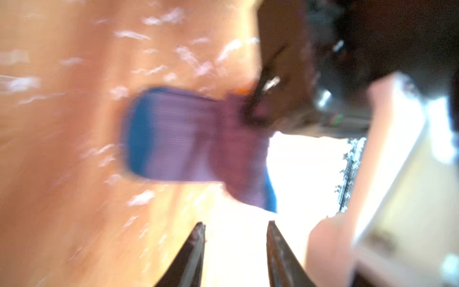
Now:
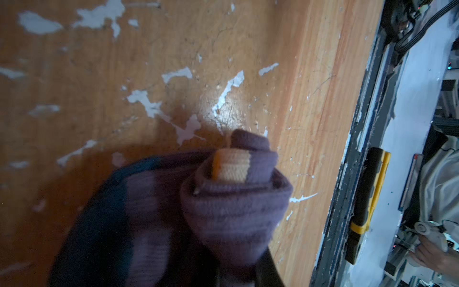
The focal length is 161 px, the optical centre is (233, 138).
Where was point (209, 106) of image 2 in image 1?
[216, 59]
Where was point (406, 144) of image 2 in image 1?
out of view
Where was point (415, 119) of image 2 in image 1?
out of view
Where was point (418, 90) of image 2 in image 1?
out of view
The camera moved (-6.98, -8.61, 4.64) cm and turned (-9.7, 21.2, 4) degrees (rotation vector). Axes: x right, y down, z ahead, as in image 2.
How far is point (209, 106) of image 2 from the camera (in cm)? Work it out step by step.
In image 1: (216, 59)
Lens distortion: small, but non-square pixels can throw off triangulation
Estimated depth: about 9.3 cm
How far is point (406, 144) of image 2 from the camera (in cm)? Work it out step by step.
In image 1: out of view, so can't triangulate
Estimated depth: about 36.6 cm
